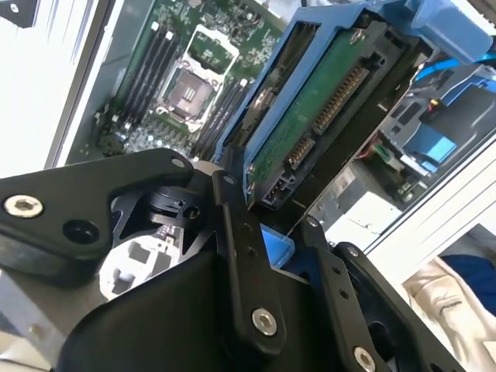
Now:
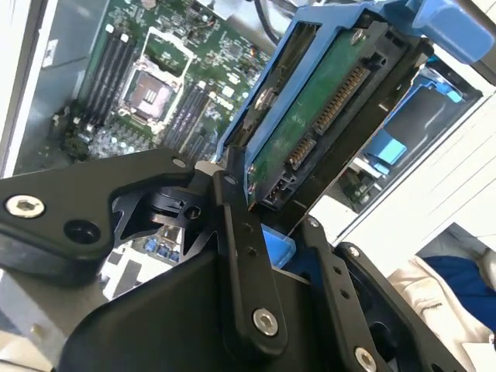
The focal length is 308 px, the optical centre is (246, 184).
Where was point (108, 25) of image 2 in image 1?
[154, 23]
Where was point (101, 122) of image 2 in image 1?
[138, 120]
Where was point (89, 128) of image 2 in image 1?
[127, 126]
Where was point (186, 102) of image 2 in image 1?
[225, 100]
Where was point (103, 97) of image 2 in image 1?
[142, 95]
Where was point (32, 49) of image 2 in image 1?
[94, 46]
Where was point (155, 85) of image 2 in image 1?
[195, 83]
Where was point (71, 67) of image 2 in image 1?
[116, 64]
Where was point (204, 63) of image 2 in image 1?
[245, 61]
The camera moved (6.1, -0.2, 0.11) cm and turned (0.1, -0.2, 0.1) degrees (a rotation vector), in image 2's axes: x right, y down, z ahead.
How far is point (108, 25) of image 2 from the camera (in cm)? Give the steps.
In image 1: (154, 23)
Lens distortion: small
Without the rotation = (154, 23) rotated by (-0.1, 0.2, -0.1) degrees = (155, 24)
Shift in x = 155 − 108 = 47 px
Pixels from centre = 155 − 246 = -91 px
Depth = (focal length × move right − pixels from centre × move ahead) ÷ shift = (308 × 6.1 − (-91) × 0.11) ÷ 47 = (1878.8 − (-10.01)) ÷ 47 = 1888.81 ÷ 47 = 40.2 cm
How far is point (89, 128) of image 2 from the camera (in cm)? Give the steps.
In image 1: (127, 126)
Lens distortion: small
Without the rotation = (127, 126) rotated by (-0.1, 0.2, -0.1) degrees = (128, 127)
Shift in x = 128 − 89 = 39 px
Pixels from centre = 128 − 246 = -118 px
Depth = (focal length × move right − pixels from centre × move ahead) ÷ shift = (308 × 6.1 − (-118) × 0.11) ÷ 39 = (1878.8 − (-12.98)) ÷ 39 = 1891.78 ÷ 39 = 48.5 cm
